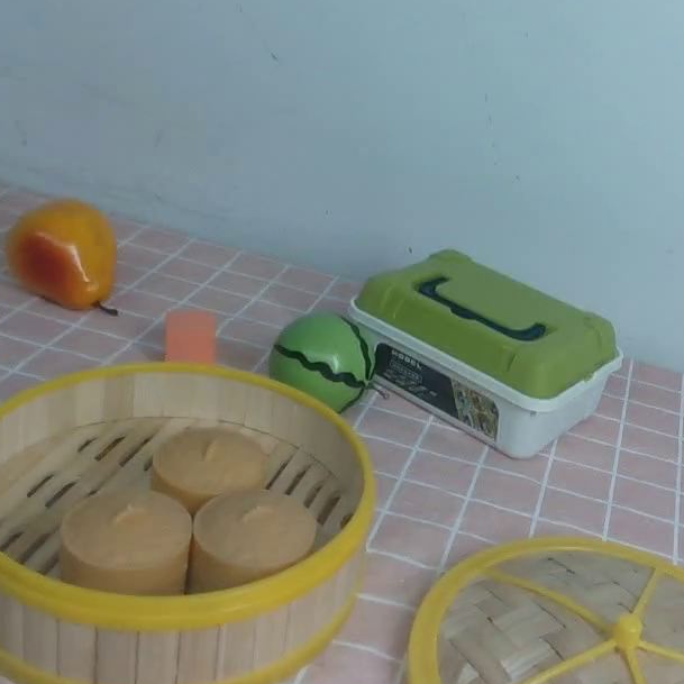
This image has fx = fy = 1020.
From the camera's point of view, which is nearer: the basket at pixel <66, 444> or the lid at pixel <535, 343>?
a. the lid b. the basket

b.

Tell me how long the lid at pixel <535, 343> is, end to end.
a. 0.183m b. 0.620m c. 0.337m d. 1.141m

a.

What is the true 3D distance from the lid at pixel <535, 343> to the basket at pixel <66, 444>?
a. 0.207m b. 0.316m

b.

